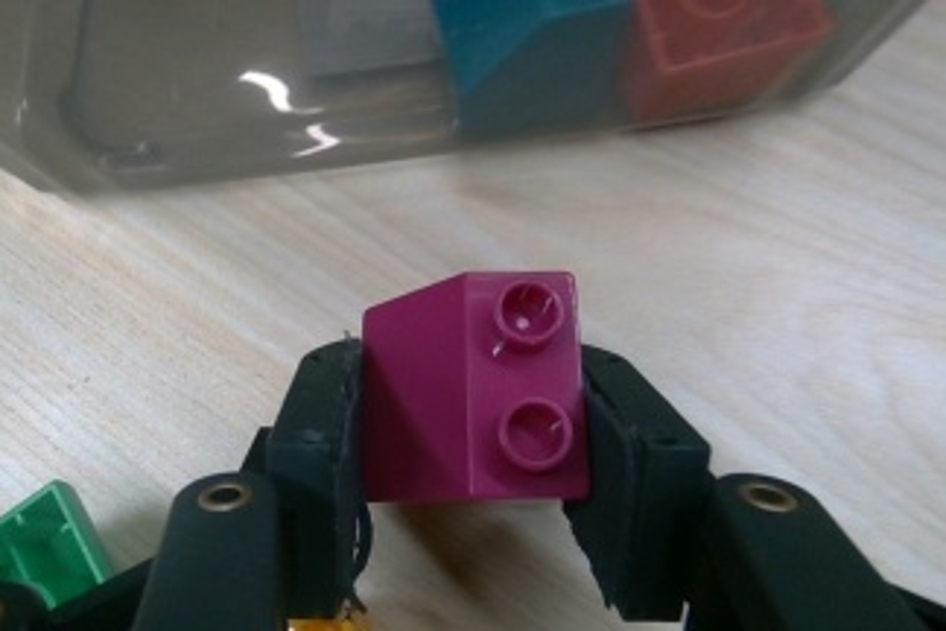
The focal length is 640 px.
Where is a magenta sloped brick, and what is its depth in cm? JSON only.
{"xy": [474, 395], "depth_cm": 8.3}
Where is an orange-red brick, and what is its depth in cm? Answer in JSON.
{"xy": [725, 45], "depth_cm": 11.5}
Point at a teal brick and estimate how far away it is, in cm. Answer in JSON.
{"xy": [532, 59], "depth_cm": 11.7}
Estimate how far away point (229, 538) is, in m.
0.063
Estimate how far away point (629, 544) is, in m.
0.074
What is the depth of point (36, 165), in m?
0.130
